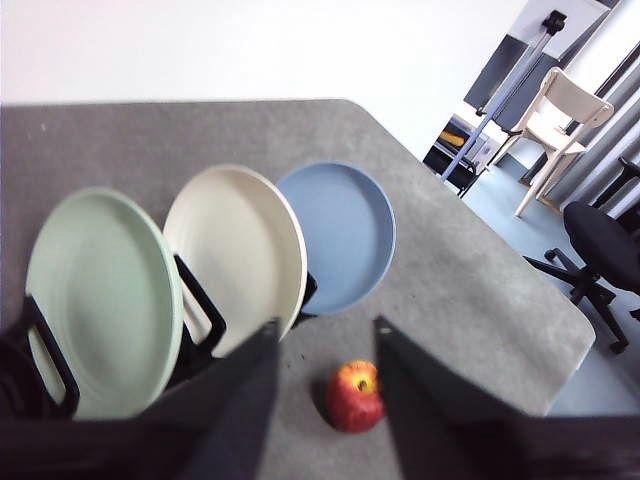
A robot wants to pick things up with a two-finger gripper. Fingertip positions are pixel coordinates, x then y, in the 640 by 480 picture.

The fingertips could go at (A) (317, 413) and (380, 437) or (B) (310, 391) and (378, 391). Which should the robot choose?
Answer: B

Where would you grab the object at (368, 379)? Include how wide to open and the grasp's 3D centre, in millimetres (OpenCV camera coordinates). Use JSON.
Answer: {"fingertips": [[342, 362], [367, 437]], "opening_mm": 88, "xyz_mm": [30, 178, 515]}

